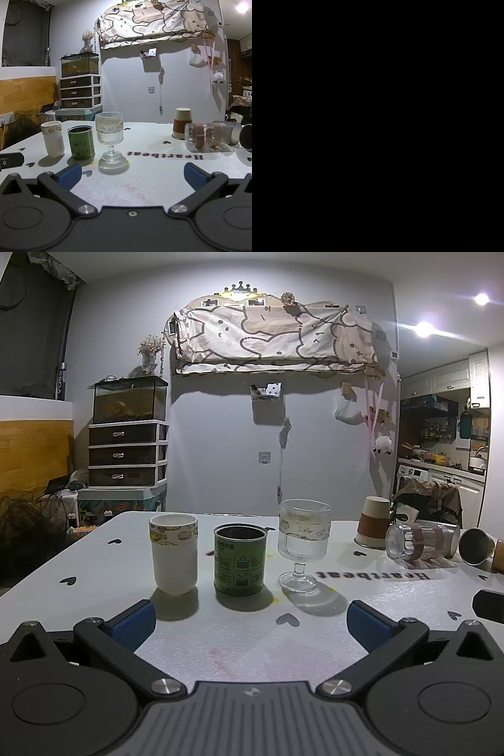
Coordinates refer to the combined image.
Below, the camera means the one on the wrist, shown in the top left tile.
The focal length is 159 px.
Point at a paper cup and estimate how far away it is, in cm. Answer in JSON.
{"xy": [182, 123], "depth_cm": 53.7}
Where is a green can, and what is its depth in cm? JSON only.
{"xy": [81, 143], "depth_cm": 41.1}
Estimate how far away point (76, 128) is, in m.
0.462
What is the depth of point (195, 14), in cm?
100.1
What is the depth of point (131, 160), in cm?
41.5
